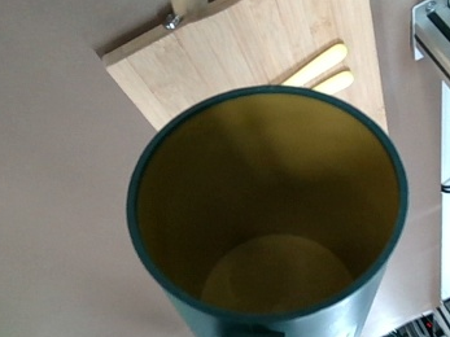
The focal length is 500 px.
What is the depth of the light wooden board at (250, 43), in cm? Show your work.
Actual size ≈ 25.7 cm
Endpoints: (106, 64), (371, 26)
Size in the image = √((371 - 106)² + (64 - 26)²) = 268 px
Depth = focal length · actual size / size in the image = 500 · 25.7 / 268 = 47.9 cm
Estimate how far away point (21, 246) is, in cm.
57.9
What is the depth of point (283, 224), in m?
0.212
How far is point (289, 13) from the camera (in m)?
0.448
